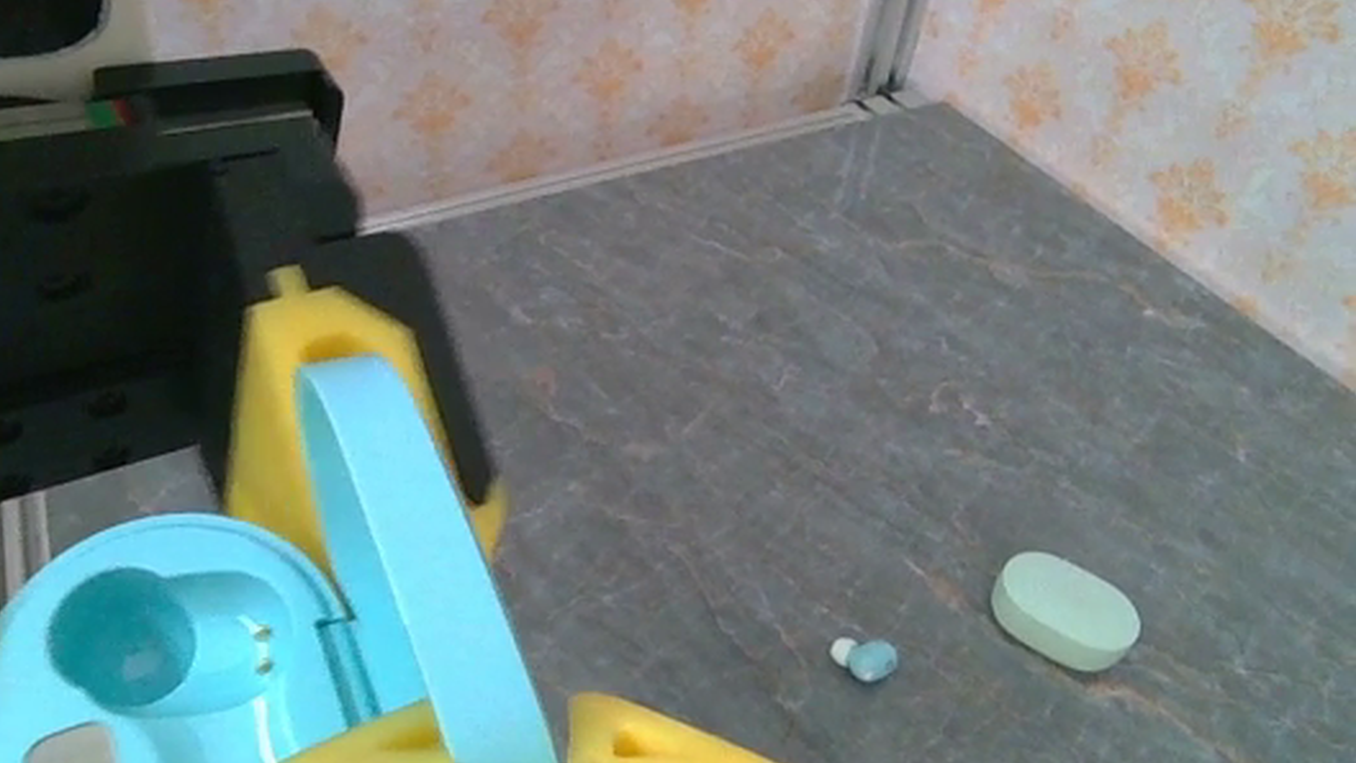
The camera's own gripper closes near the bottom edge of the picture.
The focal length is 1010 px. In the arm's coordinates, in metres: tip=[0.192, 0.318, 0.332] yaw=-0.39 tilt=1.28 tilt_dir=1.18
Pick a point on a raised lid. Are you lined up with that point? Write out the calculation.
Raised lid: pixel (396, 533)
Spot straight below the gripper: (551, 747)
Offset right in the picture ≈ -0.013 m
Offset up in the picture ≈ 0.007 m
Picture right, in the arm's axes = (cos(yaw), sin(yaw)) = (cos(-0.39), sin(-0.39)) = (0.925, -0.380)
Picture up, in the arm's axes = (-sin(yaw), cos(yaw)) = (0.380, 0.925)
Move = offset right * picture right + offset up * picture up = -0.013 * (0.925, -0.380) + 0.007 * (0.380, 0.925) = (-0.009, 0.011) m
New position = tip + move = (0.192, 0.318) + (-0.009, 0.011) = (0.183, 0.329) m
Length of the move = sqrt((-0.009)^2 + 0.011^2) = 0.014 m
Lined up (within 0.02 m)? 0.014 < 0.02, so yes
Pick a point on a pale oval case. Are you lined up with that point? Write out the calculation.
Pale oval case: pixel (1067, 610)
Spot straight below the gripper: (551, 747)
Offset right in the picture ≈ 0.234 m
Offset up in the picture ≈ 0.209 m
Picture right, in the arm's axes = (cos(yaw), sin(yaw)) = (cos(-0.39), sin(-0.39)) = (0.925, -0.380)
Picture up, in the arm's axes = (-sin(yaw), cos(yaw)) = (0.380, 0.925)
Move = offset right * picture right + offset up * picture up = 0.234 * (0.925, -0.380) + 0.209 * (0.380, 0.925) = (0.296, 0.104) m
New position = tip + move = (0.192, 0.318) + (0.296, 0.104) = (0.488, 0.422) m
Length of the move = sqrt(0.296^2 + 0.104^2) = 0.314 m
Lined up (within 0.02 m)? 0.314 >= 0.02, so no
